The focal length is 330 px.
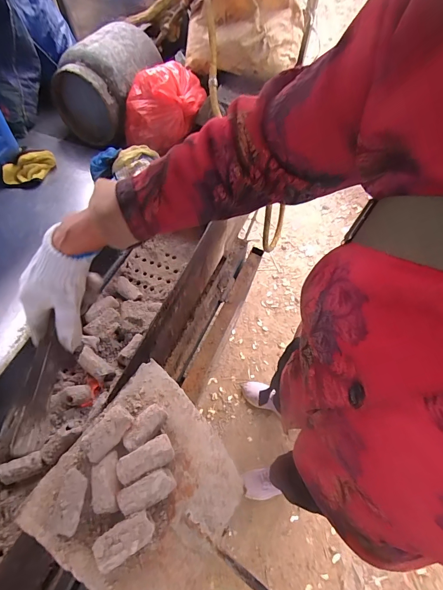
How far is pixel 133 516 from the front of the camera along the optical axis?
0.42 metres

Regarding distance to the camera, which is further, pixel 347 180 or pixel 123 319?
pixel 123 319

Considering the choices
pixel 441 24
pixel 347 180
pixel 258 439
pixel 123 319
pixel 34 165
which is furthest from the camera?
pixel 258 439

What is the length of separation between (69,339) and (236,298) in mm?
619

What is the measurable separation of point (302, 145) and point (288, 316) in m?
1.28

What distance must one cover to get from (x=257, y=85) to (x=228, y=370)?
99.7 centimetres

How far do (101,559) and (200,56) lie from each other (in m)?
1.11

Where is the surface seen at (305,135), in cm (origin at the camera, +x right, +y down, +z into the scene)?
(6.4, -12.3, 26.3)

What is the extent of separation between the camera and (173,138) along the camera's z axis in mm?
897

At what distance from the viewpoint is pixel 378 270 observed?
0.705 feet

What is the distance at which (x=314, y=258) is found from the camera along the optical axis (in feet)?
5.55

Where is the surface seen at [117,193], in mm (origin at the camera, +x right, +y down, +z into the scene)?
(-107, -104, 336)

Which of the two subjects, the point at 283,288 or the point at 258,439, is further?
the point at 283,288

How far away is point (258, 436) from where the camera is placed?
1.23 metres

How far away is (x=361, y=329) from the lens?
0.768 feet

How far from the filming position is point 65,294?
14.14 inches

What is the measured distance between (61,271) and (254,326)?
1.20 m

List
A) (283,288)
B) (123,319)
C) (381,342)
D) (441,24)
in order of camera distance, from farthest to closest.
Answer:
1. (283,288)
2. (123,319)
3. (381,342)
4. (441,24)

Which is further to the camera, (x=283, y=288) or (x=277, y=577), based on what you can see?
(x=283, y=288)

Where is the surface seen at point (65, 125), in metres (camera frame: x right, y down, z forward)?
(-0.434, -0.468, 0.914)

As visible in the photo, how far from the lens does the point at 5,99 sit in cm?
86.4

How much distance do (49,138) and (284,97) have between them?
0.93m

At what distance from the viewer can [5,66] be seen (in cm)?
83.0
